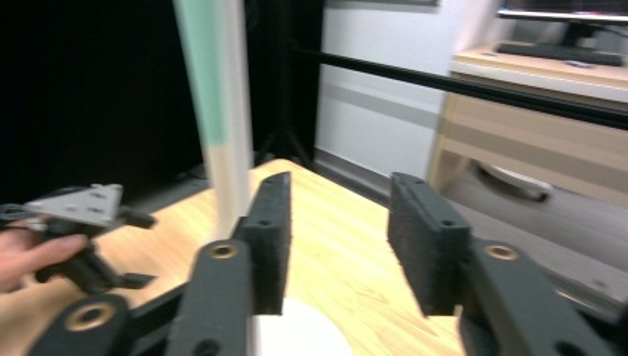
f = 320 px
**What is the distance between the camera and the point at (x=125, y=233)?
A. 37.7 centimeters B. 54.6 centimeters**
B

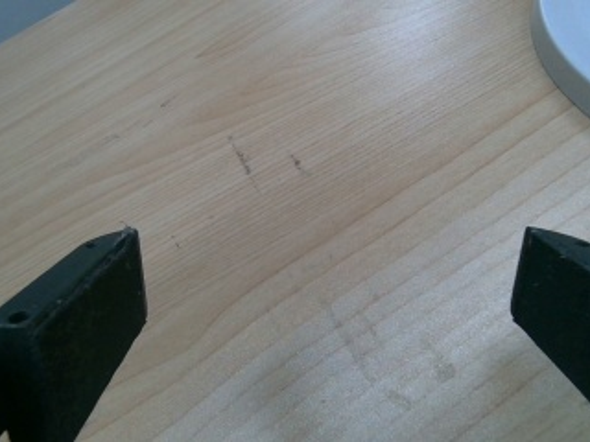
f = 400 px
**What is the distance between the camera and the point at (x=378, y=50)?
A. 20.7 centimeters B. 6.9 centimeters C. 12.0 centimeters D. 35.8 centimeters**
A

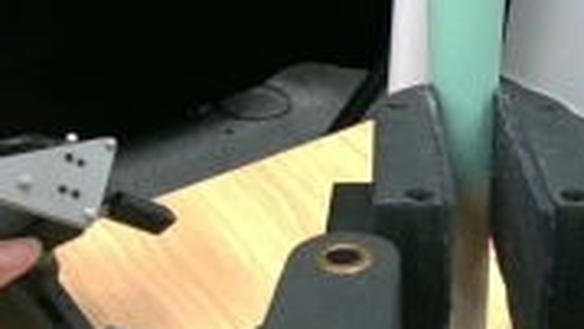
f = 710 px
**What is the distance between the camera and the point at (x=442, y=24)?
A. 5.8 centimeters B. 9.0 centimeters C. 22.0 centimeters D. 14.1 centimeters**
B

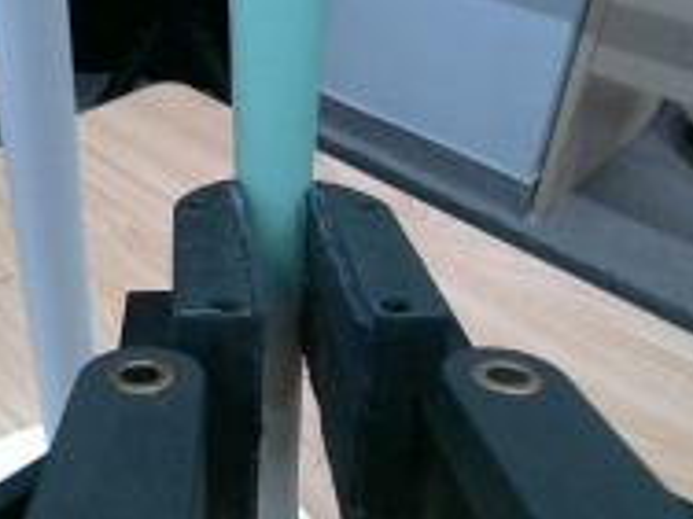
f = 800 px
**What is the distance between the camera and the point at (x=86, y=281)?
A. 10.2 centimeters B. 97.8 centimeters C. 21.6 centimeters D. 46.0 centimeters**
C

